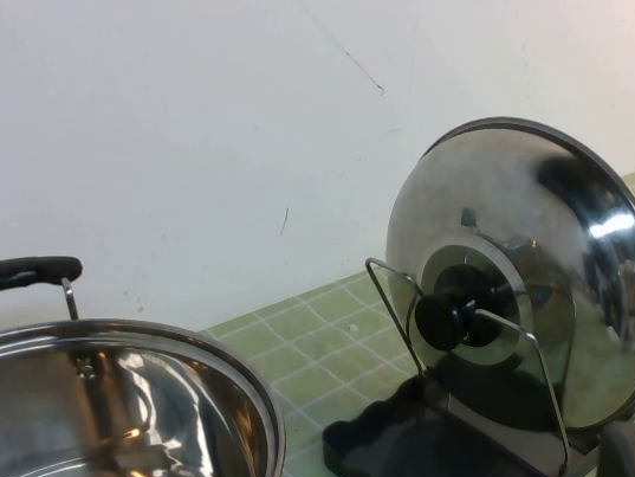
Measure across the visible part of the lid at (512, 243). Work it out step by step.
Real size ≈ 20.0 cm
Edge pixels: (458, 128), (597, 424)
Size in pixels = √((597 − 458)² + (424 − 128)²) = 327 px
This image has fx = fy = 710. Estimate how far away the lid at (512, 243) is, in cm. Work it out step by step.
Distance from the camera = focal length × real size / size in pixels = 710 × 20.0 / 327 = 43.4 cm
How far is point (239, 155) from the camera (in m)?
0.580
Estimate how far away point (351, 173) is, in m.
0.665
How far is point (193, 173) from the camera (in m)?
0.561
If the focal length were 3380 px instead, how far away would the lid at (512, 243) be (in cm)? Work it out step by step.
Distance from the camera = focal length × real size / size in pixels = 3380 × 20.0 / 327 = 206.7 cm
